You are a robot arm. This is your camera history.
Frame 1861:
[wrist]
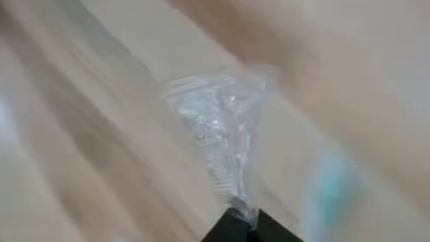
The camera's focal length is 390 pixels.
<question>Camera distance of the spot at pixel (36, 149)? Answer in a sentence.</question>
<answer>The spot at pixel (36, 149) has a depth from the camera of 32.8 centimeters.</answer>
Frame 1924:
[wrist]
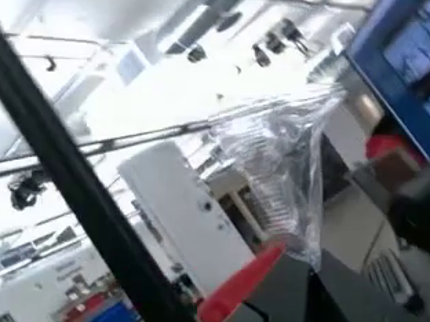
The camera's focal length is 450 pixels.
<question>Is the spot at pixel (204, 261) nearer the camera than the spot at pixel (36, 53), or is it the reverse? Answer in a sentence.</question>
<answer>Between the spot at pixel (36, 53) and the spot at pixel (204, 261), the nearer to the camera turns out to be the spot at pixel (36, 53).</answer>
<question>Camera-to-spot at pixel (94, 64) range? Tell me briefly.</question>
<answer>The depth of the spot at pixel (94, 64) is 388.5 centimeters.</answer>
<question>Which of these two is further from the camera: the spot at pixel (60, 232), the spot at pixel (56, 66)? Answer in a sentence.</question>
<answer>Of the two, the spot at pixel (60, 232) and the spot at pixel (56, 66), the farther is the spot at pixel (60, 232).</answer>
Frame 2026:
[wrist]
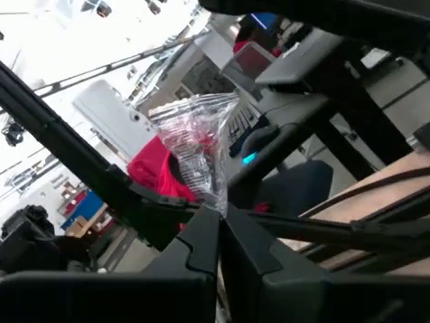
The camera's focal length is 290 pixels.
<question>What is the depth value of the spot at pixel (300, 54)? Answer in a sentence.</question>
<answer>By my estimate, the spot at pixel (300, 54) is 89.0 centimeters from the camera.</answer>
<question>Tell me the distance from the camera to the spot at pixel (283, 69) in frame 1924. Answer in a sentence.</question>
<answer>Measured from the camera, the spot at pixel (283, 69) in frame 1924 is 492.6 centimeters away.</answer>
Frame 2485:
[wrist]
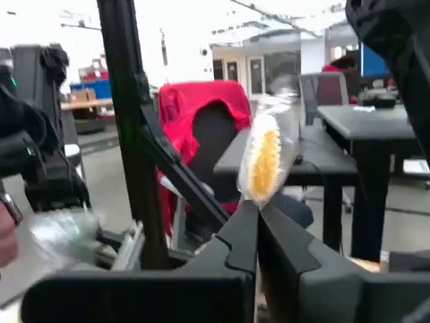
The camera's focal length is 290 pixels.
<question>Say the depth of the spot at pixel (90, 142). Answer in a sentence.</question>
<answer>The camera sees the spot at pixel (90, 142) at a depth of 363.1 centimeters.</answer>
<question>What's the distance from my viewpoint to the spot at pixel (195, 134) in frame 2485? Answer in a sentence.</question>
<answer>In camera coordinates, the spot at pixel (195, 134) in frame 2485 has a depth of 123.2 centimeters.</answer>
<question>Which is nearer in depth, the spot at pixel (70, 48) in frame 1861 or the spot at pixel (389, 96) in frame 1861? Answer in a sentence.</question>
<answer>Comparing how far the spot at pixel (70, 48) in frame 1861 and the spot at pixel (389, 96) in frame 1861 are from the camera, the nearer is the spot at pixel (389, 96) in frame 1861.</answer>
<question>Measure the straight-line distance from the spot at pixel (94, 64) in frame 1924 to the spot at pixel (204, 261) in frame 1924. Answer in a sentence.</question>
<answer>The straight-line distance between the spot at pixel (94, 64) in frame 1924 and the spot at pixel (204, 261) in frame 1924 is 199.4 centimeters.</answer>
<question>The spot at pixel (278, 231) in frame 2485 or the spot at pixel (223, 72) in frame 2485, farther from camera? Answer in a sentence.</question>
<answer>In terms of distance to the camera, between the spot at pixel (278, 231) in frame 2485 and the spot at pixel (223, 72) in frame 2485 the larger belongs to the spot at pixel (223, 72) in frame 2485.</answer>
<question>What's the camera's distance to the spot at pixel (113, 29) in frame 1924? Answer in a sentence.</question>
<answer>From where the picture was taken, the spot at pixel (113, 29) in frame 1924 is about 370.9 centimeters away.</answer>
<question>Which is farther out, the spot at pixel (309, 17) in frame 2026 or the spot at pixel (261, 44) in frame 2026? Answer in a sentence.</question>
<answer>Between the spot at pixel (309, 17) in frame 2026 and the spot at pixel (261, 44) in frame 2026, the one lying at greater depth is the spot at pixel (261, 44) in frame 2026.</answer>
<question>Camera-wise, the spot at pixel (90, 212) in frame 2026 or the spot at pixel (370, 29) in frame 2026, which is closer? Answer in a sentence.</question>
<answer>Looking at the spot at pixel (90, 212) in frame 2026 and the spot at pixel (370, 29) in frame 2026, what sits nearer the lens is the spot at pixel (370, 29) in frame 2026.</answer>
